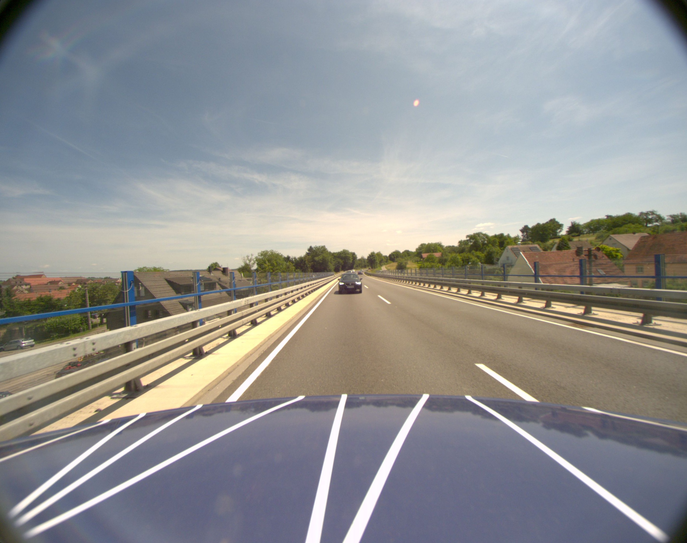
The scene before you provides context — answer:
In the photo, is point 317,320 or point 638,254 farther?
point 638,254

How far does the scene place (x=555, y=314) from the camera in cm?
773

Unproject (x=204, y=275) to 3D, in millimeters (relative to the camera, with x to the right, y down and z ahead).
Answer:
(-23543, 185, 40570)

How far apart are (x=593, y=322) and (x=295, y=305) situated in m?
10.7

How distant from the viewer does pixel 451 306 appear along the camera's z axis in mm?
10877

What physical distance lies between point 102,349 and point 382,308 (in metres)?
9.52

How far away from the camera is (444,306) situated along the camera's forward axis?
11076 mm

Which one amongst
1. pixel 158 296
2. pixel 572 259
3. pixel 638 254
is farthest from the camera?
pixel 638 254

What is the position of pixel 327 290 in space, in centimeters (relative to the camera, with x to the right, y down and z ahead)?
(-165, 151, 2292)

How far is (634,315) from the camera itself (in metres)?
5.52

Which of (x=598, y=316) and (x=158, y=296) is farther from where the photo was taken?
(x=158, y=296)

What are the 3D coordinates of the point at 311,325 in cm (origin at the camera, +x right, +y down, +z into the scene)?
(-110, 168, 788)

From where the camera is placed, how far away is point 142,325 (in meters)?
30.5

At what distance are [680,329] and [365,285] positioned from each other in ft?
76.2

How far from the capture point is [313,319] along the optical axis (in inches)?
354

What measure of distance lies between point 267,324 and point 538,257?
50.6 m

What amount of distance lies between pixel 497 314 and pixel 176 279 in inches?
1529

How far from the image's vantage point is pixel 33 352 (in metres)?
36.3

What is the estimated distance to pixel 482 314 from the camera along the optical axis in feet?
29.6

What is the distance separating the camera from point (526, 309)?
890 cm

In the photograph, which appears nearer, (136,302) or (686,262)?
(136,302)

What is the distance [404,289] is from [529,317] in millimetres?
13406

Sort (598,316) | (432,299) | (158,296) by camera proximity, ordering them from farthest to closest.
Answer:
(158,296), (432,299), (598,316)
